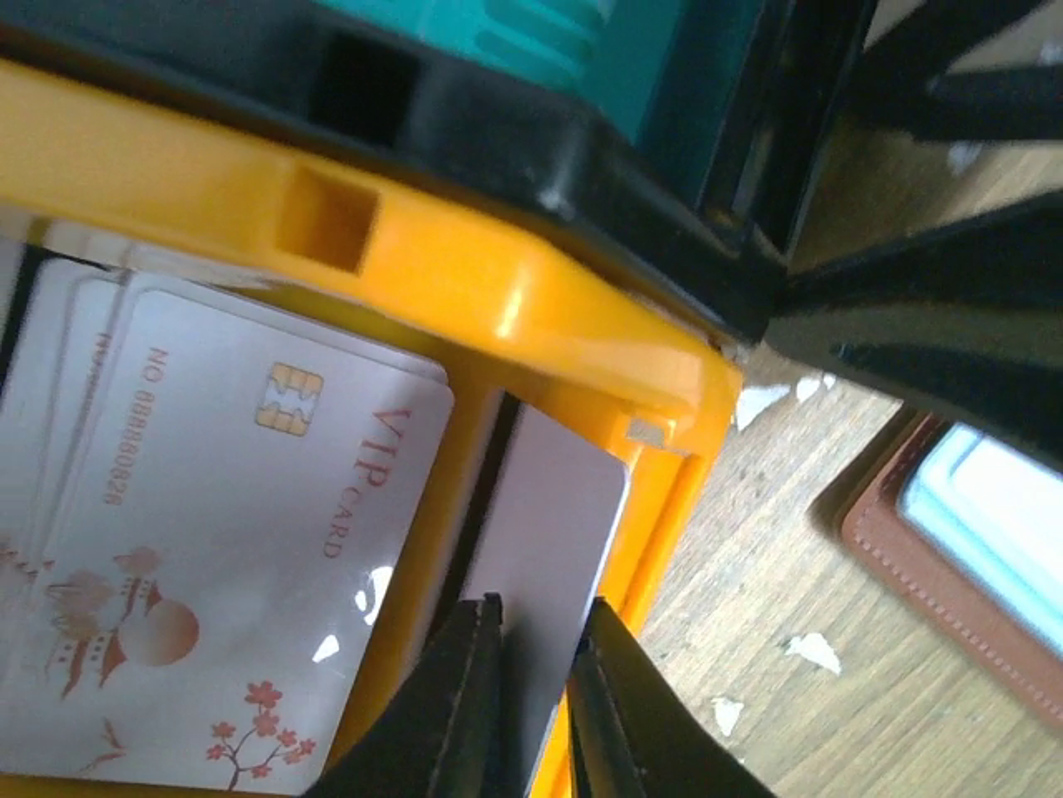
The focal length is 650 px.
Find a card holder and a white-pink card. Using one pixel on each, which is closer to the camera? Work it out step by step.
Card holder: at (881, 539), depth ~ 13.8 cm
White-pink card: at (249, 472), depth ~ 11.3 cm
Compare the depths: 11.3 < 13.8
Closer to the camera: white-pink card
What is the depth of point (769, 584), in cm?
14.3
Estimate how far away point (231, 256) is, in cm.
5.3
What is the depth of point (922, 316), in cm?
7.8
